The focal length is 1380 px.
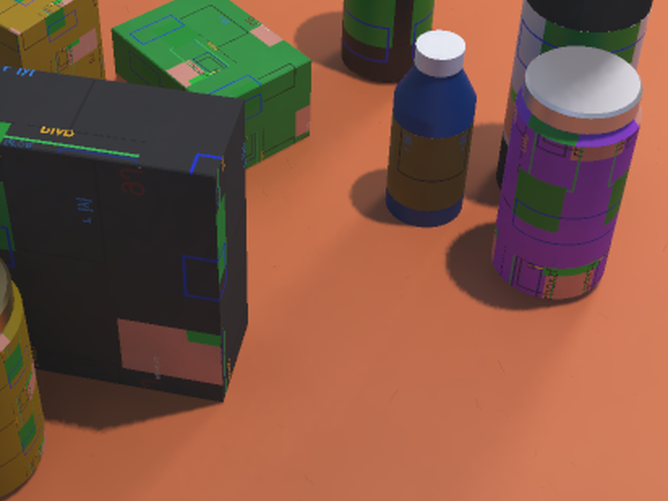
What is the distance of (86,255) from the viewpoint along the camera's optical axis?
29.26 inches

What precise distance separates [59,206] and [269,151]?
26.7 centimetres

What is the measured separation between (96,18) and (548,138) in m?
0.28

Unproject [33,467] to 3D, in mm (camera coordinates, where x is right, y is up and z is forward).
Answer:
(-167, -121, 761)

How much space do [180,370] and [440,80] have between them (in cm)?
23.8

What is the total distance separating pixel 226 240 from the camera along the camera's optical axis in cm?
74.0

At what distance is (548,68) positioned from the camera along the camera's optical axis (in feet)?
2.63

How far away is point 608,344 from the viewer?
854 millimetres

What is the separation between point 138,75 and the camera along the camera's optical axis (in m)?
0.96

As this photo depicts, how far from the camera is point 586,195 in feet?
2.66

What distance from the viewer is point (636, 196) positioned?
950 millimetres

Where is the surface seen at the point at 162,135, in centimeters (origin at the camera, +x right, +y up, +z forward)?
(-8.8, 5.9, 70.6)

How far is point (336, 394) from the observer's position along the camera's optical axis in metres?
0.82
